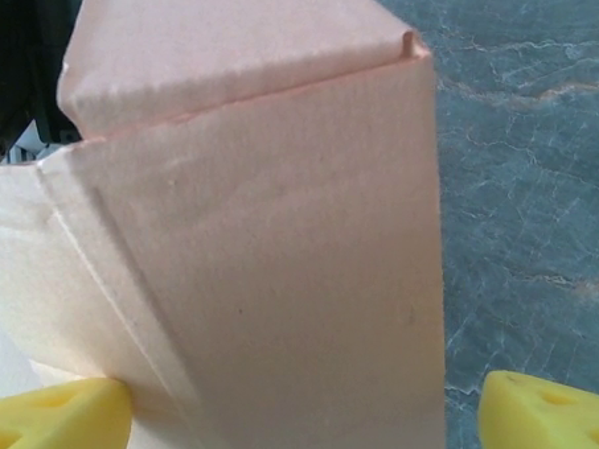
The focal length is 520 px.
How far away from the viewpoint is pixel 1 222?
0.073m

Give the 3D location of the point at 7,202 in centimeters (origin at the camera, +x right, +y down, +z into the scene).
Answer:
(-4.0, -0.3, 7.0)

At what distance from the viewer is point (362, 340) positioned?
8.7cm

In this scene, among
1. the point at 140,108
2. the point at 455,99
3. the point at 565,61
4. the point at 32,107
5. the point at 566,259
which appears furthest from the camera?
the point at 455,99

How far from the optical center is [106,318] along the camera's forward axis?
0.261ft

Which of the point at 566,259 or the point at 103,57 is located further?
the point at 566,259

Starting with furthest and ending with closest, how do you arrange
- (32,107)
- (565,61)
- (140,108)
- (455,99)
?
1. (455,99)
2. (565,61)
3. (32,107)
4. (140,108)

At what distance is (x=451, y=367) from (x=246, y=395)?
197mm

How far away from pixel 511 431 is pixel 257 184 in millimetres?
56

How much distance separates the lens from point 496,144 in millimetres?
293

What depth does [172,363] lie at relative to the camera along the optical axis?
0.084 m

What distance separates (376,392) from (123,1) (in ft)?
0.274

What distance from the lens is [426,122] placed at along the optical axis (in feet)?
0.224

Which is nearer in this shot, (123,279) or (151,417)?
(123,279)

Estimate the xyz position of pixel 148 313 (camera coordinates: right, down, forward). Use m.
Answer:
(-0.022, 0.013, 0.077)

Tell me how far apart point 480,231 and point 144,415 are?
22.4 cm

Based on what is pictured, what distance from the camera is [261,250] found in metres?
0.074

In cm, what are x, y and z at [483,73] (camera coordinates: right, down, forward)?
(11.4, -9.4, 31.5)

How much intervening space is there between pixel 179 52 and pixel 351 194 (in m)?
0.030

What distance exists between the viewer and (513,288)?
0.259 meters

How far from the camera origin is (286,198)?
70 millimetres

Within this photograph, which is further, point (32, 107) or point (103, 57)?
point (32, 107)

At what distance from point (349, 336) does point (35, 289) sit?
1.99 inches
